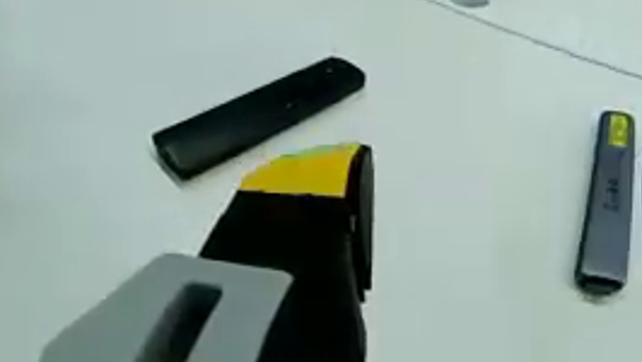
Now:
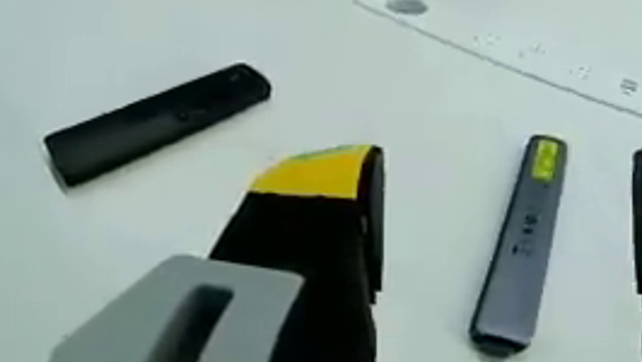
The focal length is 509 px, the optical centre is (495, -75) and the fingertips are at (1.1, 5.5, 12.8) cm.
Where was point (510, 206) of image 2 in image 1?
[594, 169]
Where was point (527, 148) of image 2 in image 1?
[600, 121]
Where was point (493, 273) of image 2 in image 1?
[589, 224]
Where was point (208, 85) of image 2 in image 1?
[307, 78]
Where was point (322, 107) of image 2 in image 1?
[409, 97]
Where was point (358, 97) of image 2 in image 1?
[438, 86]
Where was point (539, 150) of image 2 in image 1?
[612, 123]
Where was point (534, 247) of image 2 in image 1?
[619, 203]
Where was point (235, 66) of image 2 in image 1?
[327, 59]
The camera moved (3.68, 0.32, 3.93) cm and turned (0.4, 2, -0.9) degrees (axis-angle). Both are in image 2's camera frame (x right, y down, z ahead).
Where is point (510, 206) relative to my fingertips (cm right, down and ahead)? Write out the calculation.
Match in image 1: (594, 169)
Lens distortion: too large to triangulate
Estimated depth ≈ 22.5 cm
Right of the camera ≈ 0.7 cm
Down from the camera ≈ 13.9 cm
Offset = (right, down, depth) - fingertips = (0.7, 13.9, 22.5) - (1.1, 5.5, 12.8) = (-0.4, 8.4, 9.7) cm
Would the fingertips close on that exact spot? no
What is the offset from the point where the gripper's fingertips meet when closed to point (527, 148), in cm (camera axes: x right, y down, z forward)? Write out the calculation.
Match in image 1: (600, 121)
Lens distortion: too large to triangulate
Estimated depth ≈ 27.4 cm
Right of the camera ≈ 1.8 cm
Down from the camera ≈ 12.9 cm
Offset = (right, down, depth) - fingertips = (1.8, 12.9, 27.4) - (1.1, 5.5, 12.8) = (0.7, 7.4, 14.6) cm
Would the fingertips close on that exact spot? no
